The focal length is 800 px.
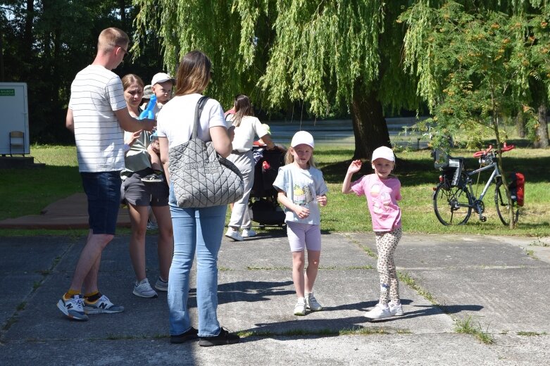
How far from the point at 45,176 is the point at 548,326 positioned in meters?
15.5

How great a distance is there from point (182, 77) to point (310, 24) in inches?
404

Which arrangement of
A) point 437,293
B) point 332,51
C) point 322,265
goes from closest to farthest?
point 437,293
point 322,265
point 332,51

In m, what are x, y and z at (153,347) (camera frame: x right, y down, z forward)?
(-0.75, 1.02, 4.93)

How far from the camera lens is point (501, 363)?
461 centimetres

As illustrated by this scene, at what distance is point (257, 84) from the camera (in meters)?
16.4

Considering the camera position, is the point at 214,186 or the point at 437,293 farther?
the point at 437,293

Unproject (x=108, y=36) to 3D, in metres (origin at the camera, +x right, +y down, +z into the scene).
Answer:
(-1.16, -1.02, 5.55)

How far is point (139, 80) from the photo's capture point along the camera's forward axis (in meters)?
6.38

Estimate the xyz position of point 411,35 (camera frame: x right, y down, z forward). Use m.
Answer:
(2.46, -2.65, 14.31)

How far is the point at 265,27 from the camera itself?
54.4 feet

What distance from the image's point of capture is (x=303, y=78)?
15359 millimetres

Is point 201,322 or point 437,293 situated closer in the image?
point 201,322

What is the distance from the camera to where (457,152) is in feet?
84.4

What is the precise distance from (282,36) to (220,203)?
10.9 m

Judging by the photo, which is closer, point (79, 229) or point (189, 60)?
point (189, 60)

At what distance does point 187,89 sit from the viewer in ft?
16.3

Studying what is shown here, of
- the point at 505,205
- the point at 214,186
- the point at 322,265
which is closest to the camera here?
the point at 214,186

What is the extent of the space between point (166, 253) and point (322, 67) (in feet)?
29.5

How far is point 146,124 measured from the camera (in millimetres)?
5688

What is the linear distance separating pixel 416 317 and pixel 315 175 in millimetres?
1247

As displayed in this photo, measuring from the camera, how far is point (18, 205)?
13.0 metres

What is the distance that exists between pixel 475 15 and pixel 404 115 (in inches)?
1844
